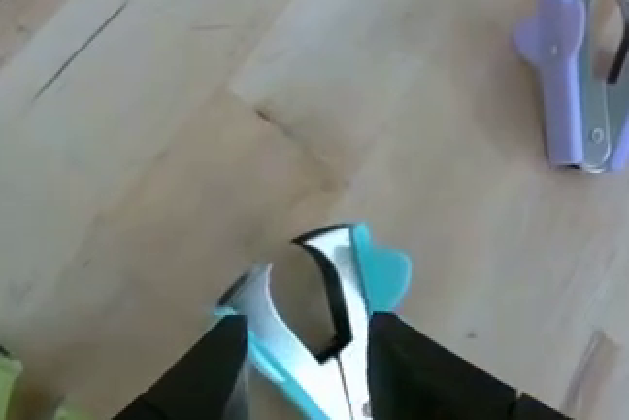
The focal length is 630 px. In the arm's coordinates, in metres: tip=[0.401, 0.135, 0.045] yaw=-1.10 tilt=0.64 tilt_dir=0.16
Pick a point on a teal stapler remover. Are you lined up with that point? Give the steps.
Teal stapler remover: pixel (319, 358)
Where the gripper would land if it went straight down: (269, 364)
Gap right in the picture ≈ 0.015 m
Gap up in the picture ≈ 0.003 m
Picture right, in the arm's axes = (cos(yaw), sin(yaw)) = (cos(-1.10), sin(-1.10)) = (0.454, -0.891)
Picture up, in the arm's axes = (-sin(yaw), cos(yaw)) = (0.891, 0.454)
Move = gap right × picture right + gap up × picture up = 0.015 × (0.454, -0.891) + 0.003 × (0.891, 0.454) = (0.009, -0.012) m
New position = tip + move = (0.401, 0.135) + (0.009, -0.012) = (0.410, 0.123) m
Distance to move = √(0.009² + (-0.012)²) = 0.015 m
Lined up (within 0.02 m)? 0.015 < 0.02, so yes
